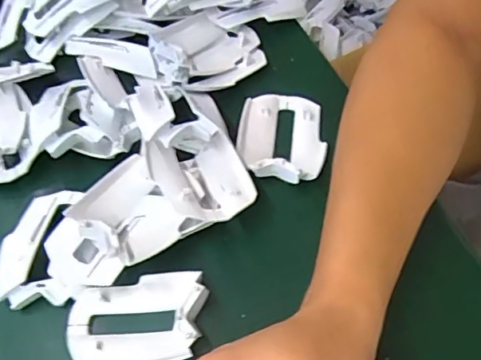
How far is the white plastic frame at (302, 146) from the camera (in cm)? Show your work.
Edge pixels: (235, 145), (328, 145)
Actual span ~ 6.5 cm
Span in pixels = 328 - 235 = 93 px
Focal length ~ 520 px
Depth = focal length * actual span / span in pixels = 520 * 6.5 / 93 = 36.3 cm
